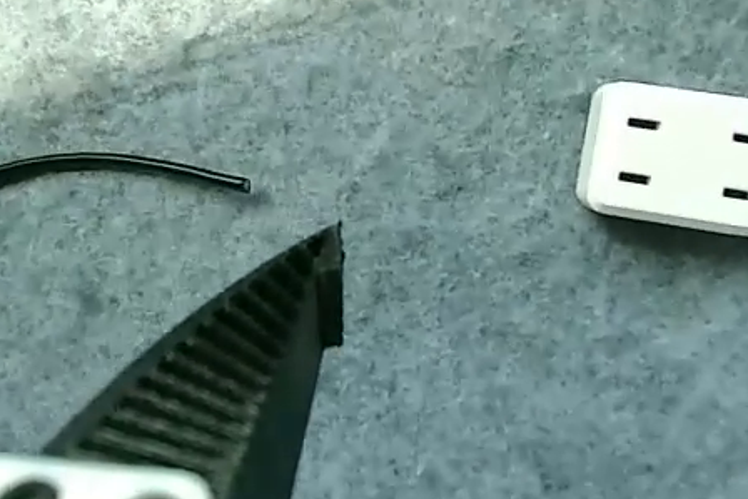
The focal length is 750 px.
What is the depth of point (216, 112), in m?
0.198
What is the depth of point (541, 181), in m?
0.185
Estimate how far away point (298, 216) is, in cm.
19.3
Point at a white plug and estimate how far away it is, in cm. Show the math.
Position in the image: (738, 166)
Opposite edges: (708, 231), (730, 96)
Size in the image = √((730 - 708)² + (231 - 96)²) = 137 px
Real size ≈ 3.0 cm
Depth = focal length × real size / size in the image = 750 × 3.0 / 137 = 16.4 cm
